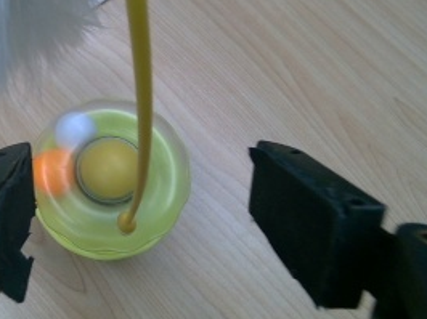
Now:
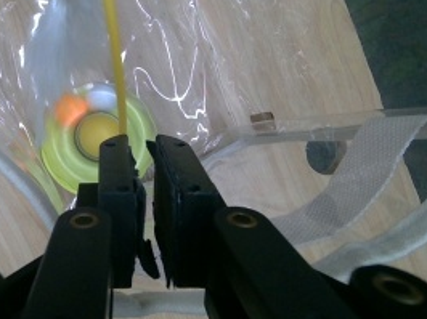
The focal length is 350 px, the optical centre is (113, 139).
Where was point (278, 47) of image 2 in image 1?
out of view
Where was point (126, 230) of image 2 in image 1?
on the gripper
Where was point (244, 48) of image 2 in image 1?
out of view
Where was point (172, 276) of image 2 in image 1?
on the gripper
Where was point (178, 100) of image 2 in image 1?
out of view
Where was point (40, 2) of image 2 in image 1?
out of view
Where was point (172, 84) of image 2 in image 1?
out of view
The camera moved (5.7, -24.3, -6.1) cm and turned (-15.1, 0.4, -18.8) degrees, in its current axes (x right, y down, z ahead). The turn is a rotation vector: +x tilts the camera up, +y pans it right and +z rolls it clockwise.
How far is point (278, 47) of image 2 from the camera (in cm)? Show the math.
In image 1: out of view, so can't triangulate
Depth ≈ 34.4 cm
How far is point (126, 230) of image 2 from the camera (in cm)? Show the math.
In image 1: it moves with the camera, so can't triangulate
Depth ≈ 8.1 cm
